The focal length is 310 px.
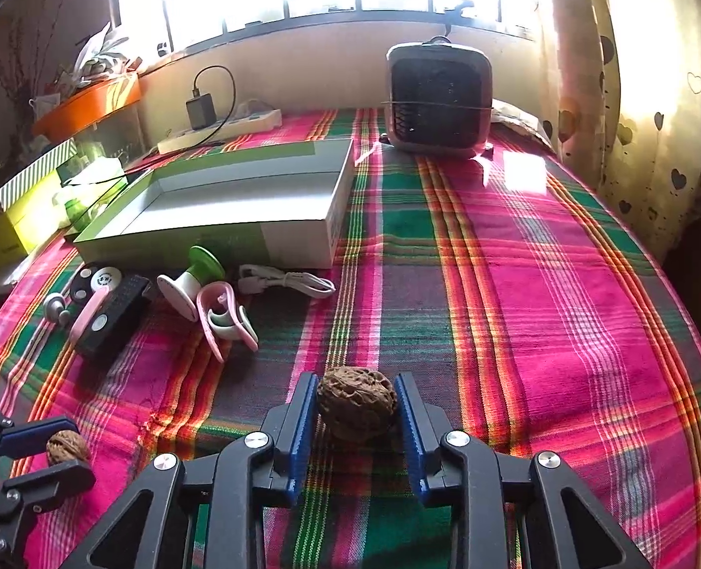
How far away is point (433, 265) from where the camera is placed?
183mm

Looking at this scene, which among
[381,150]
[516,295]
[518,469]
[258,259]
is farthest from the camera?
[381,150]

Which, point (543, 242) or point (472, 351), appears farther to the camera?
point (543, 242)

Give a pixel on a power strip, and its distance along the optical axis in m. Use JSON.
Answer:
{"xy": [242, 126], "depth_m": 0.459}

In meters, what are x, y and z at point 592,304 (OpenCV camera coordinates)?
(0.153, 0.010, 0.150)

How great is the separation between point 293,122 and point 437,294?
467mm

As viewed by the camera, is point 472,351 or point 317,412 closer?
point 317,412

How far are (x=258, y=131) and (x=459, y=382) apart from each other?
0.501 metres

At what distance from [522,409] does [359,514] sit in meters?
0.080

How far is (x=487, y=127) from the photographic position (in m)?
0.274

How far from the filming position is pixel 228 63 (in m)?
0.482

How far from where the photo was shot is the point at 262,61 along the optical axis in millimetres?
484

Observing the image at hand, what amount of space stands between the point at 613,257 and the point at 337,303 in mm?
223

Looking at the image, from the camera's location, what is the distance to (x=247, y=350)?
147 millimetres

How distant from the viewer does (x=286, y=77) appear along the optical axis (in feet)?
1.674

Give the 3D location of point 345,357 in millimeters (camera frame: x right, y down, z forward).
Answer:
(-2, 34, 141)

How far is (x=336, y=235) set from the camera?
195 mm

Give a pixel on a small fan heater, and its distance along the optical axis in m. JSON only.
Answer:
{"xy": [437, 99], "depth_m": 0.267}

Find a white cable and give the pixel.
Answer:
[284,283]

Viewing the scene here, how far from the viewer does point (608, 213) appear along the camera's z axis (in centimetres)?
23.3
